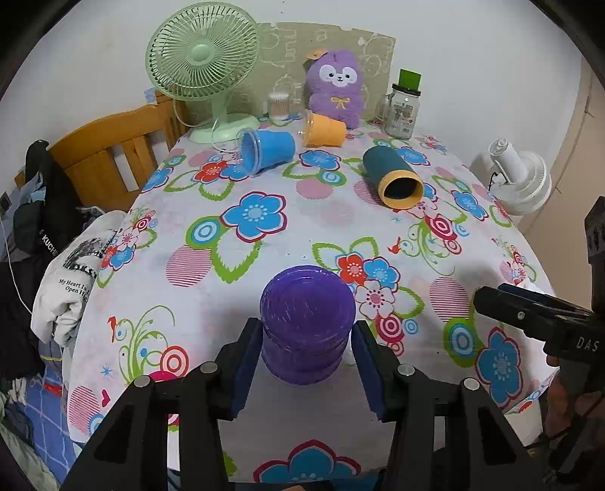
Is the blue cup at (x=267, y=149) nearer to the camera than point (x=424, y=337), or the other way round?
point (x=424, y=337)
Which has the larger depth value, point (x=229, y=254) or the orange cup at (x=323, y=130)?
orange cup at (x=323, y=130)
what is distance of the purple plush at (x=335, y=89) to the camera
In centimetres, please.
42.9
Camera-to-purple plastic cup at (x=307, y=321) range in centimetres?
11.8
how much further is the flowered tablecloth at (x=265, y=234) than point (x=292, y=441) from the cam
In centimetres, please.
12.8
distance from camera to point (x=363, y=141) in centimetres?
45.8
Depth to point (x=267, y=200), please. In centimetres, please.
30.6
